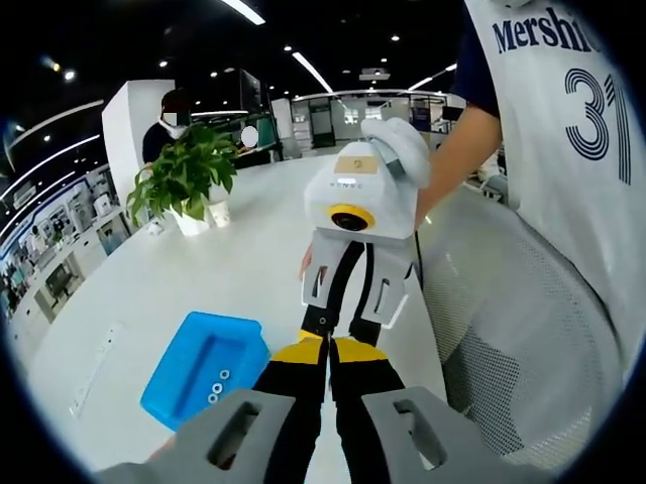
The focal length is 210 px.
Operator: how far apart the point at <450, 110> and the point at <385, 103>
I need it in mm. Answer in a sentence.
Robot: The segment joining the point at <450, 110> and the point at <385, 103> has a length of 1933 mm.
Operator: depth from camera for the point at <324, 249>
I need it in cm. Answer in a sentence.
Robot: In camera coordinates, the point at <324, 249> has a depth of 17.9 cm.
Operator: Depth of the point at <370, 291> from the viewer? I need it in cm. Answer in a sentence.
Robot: The distance from the camera to the point at <370, 291> is 15.4 cm.
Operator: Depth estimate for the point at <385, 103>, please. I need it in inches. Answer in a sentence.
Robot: Looking through the camera, the point at <385, 103> is about 187.2 in away.
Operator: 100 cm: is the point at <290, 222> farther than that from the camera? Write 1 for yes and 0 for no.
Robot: 0
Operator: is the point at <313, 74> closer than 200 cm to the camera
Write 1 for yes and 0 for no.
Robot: 0
